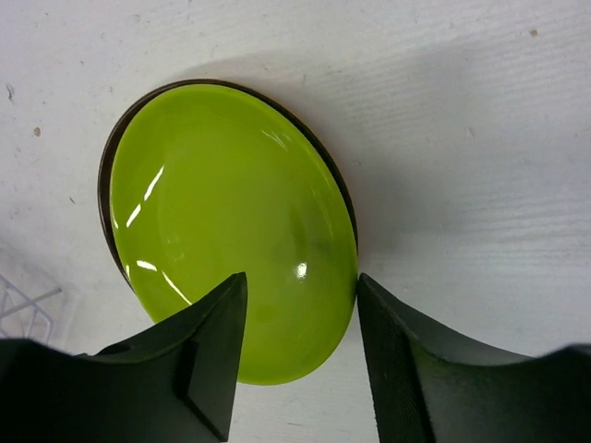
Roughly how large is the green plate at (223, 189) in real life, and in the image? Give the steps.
Physical span: about 14.7 cm
Edge pixels: (165, 90), (302, 375)
Span in the image = sqrt((302 - 165)^2 + (375 - 90)^2) = 316 px
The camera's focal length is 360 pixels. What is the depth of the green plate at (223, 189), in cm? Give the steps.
Depth = focal length * physical span / span in the image = 360 * 14.7 / 316 = 16.7 cm
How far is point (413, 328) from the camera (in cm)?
8.8
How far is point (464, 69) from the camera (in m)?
0.142
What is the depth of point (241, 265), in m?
0.194
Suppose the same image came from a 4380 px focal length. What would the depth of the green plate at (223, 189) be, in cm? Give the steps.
Depth = focal length * physical span / span in the image = 4380 * 14.7 / 316 = 203.8 cm
